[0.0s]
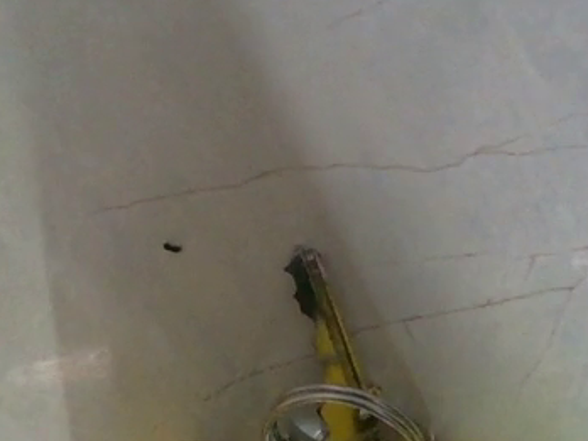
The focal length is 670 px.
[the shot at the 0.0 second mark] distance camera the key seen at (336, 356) 8.6 cm
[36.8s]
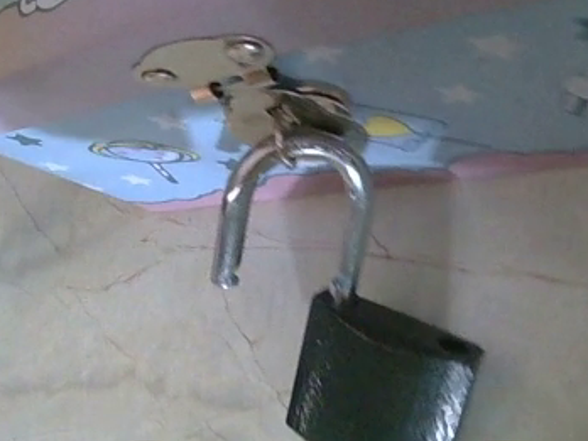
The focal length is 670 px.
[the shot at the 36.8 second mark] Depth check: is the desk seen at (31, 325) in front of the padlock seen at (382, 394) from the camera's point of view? no
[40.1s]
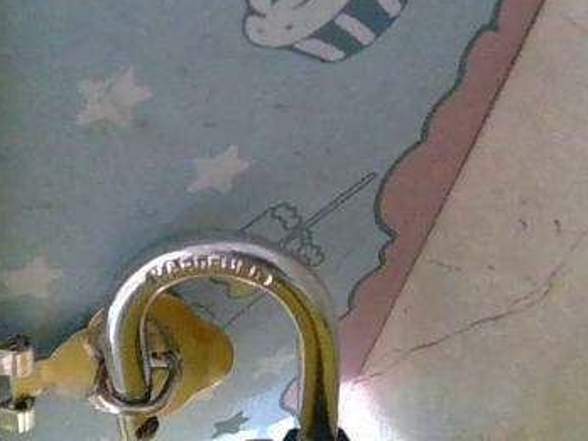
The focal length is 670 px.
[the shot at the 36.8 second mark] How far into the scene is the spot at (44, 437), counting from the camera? 18.9 cm
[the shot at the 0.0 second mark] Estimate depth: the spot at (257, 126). 7.8 cm
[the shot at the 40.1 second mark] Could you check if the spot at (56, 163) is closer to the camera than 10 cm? yes
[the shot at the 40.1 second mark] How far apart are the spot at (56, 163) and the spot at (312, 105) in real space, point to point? 2.7 cm
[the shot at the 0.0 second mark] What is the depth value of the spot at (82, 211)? 8.3 cm
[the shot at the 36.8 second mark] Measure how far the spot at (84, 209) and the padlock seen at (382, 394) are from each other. 12.8 cm
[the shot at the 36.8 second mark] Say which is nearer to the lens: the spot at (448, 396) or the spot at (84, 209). the spot at (448, 396)
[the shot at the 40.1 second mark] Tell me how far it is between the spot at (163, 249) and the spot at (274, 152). 1.7 cm
